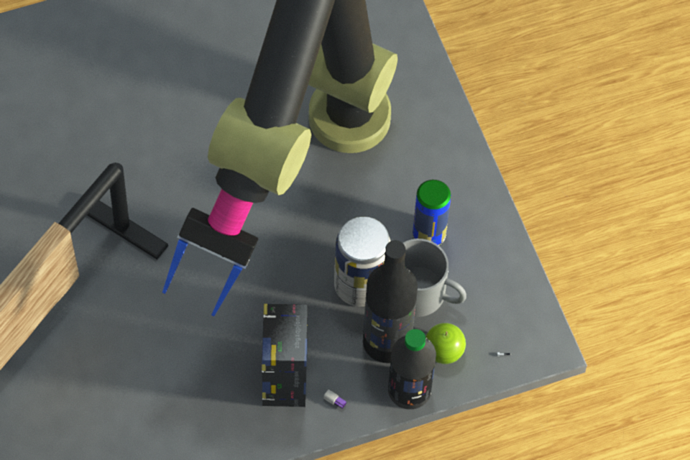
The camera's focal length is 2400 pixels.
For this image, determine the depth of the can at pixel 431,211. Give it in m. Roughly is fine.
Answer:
3.7 m
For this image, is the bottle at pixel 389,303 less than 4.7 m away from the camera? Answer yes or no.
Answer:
yes
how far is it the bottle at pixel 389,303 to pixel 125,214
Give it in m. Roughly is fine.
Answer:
0.5 m
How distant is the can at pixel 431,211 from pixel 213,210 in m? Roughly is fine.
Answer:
0.4 m
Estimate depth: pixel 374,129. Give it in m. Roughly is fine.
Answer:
3.9 m
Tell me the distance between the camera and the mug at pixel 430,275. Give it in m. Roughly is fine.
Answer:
3.8 m
